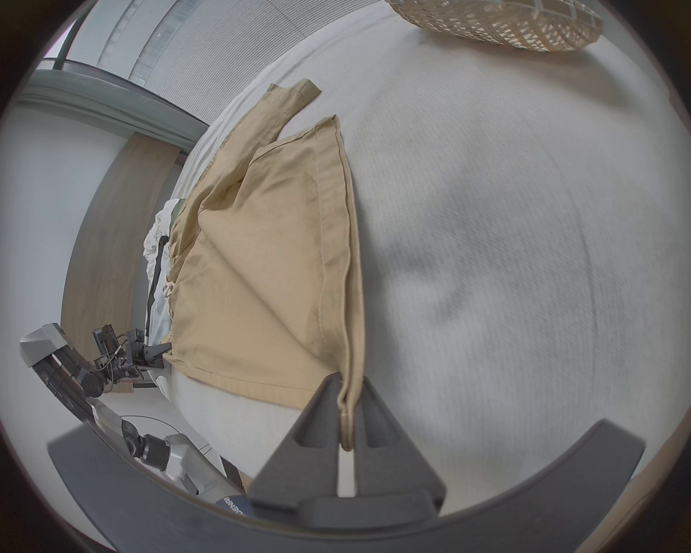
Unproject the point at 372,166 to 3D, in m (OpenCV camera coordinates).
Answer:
(0.019, -0.074, 0.113)

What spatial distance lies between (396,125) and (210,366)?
291 millimetres

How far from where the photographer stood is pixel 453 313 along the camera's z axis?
0.076 m

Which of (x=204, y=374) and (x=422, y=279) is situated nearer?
(x=422, y=279)

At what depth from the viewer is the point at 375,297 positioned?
98mm

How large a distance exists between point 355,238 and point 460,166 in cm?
7.1

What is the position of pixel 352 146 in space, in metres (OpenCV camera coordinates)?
(0.006, -0.101, 0.126)

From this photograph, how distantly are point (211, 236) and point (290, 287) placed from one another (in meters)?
0.150

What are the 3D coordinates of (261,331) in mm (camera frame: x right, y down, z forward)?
(-65, 42, 137)

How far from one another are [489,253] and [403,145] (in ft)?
0.280

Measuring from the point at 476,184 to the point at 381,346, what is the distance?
0.096 meters

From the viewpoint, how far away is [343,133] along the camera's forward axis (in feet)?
0.445

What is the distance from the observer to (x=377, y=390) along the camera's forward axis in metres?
0.088

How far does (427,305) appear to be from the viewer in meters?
0.083

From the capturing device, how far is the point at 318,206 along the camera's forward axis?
122mm

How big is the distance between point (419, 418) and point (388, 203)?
0.379 feet

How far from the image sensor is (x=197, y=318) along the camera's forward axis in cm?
20.4

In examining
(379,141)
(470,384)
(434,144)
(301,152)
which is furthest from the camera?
(301,152)

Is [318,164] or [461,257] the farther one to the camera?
[318,164]

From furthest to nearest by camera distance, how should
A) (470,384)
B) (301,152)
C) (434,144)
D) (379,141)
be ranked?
(301,152)
(379,141)
(434,144)
(470,384)

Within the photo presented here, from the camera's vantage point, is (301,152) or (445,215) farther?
(301,152)

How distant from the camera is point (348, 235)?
0.330 ft

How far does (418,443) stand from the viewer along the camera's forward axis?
0.234 feet
